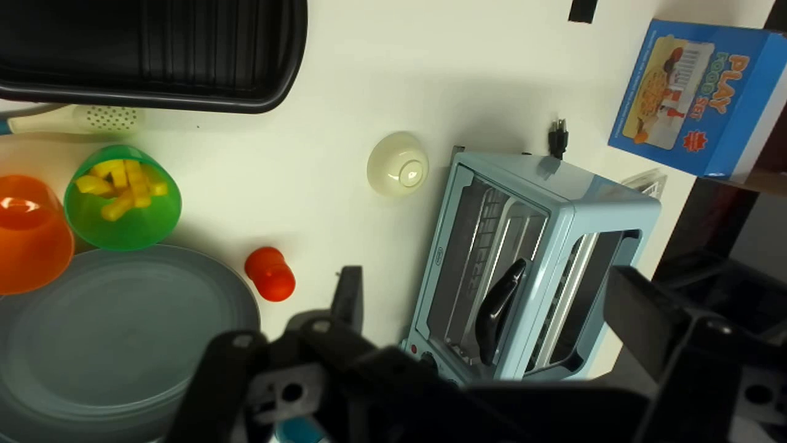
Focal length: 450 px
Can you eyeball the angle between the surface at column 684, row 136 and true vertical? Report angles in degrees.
About 3°.

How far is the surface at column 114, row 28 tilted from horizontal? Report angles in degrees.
About 1°.

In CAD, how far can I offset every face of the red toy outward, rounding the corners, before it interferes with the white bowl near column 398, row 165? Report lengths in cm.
About 13.2 cm.

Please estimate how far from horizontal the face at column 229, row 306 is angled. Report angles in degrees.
About 33°.

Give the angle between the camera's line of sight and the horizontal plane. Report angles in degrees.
About 49°.

